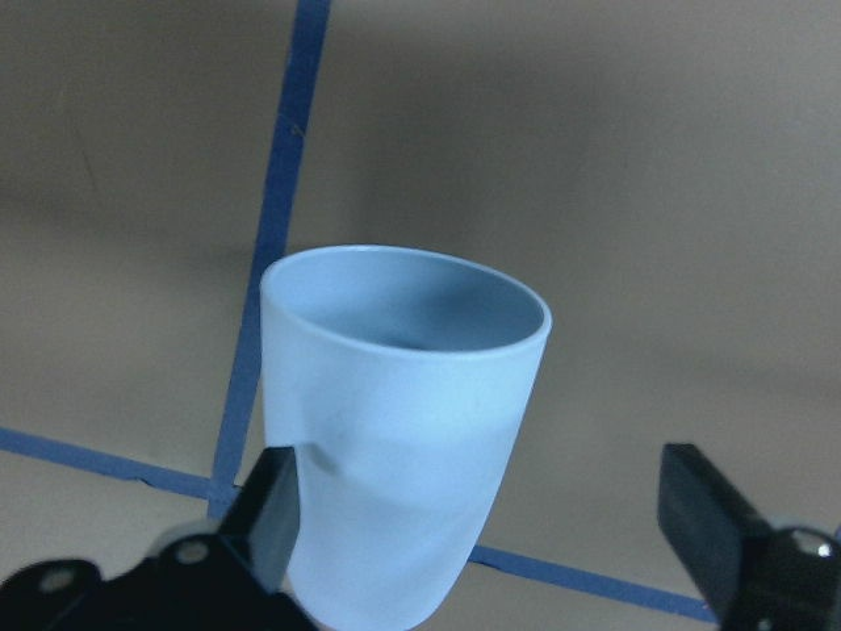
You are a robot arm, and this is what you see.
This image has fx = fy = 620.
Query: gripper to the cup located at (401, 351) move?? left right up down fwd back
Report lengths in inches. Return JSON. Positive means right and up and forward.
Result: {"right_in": -0.7, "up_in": 1.3, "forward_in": -0.7}
